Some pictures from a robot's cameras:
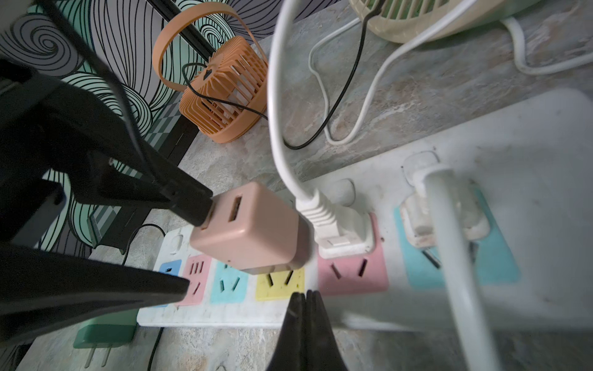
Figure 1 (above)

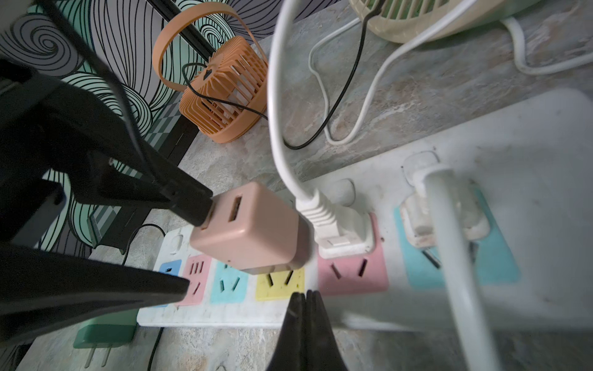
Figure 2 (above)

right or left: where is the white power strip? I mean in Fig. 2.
Right
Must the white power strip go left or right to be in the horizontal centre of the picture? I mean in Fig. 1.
Left
